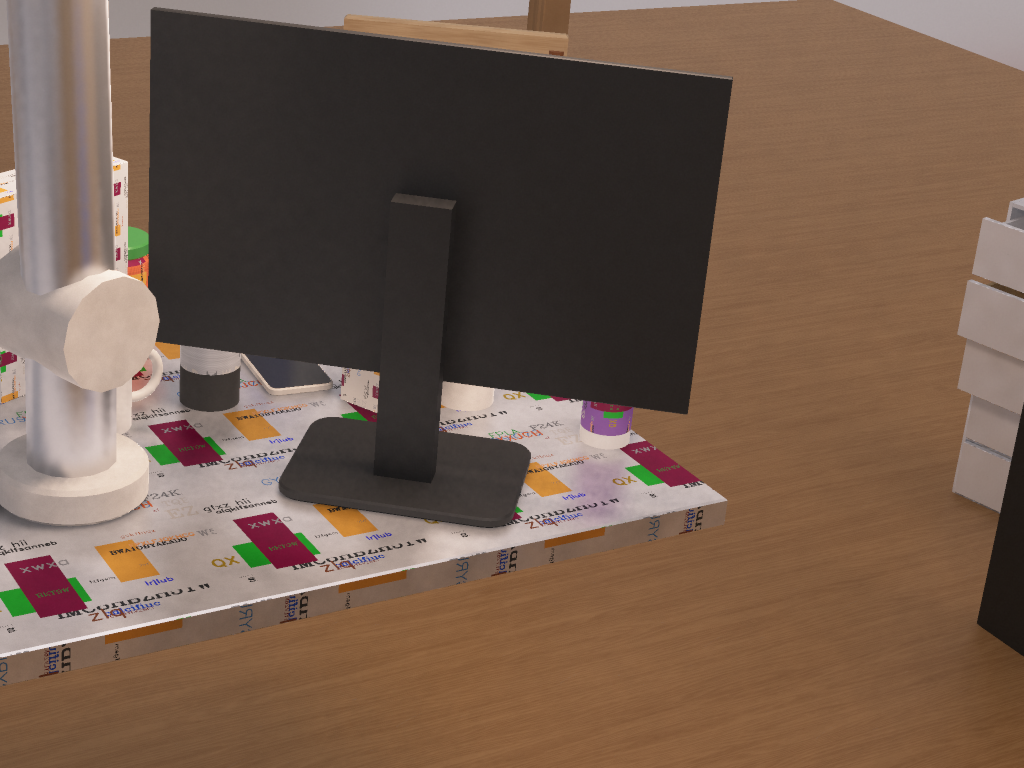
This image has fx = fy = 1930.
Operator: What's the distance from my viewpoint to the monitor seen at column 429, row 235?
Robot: 1.71 m
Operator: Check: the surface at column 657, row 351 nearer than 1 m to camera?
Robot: Nope
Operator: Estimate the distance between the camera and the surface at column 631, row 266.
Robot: 1.72 m
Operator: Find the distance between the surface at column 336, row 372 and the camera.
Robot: 2.04 m
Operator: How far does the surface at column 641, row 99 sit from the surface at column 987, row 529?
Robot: 2.34 m
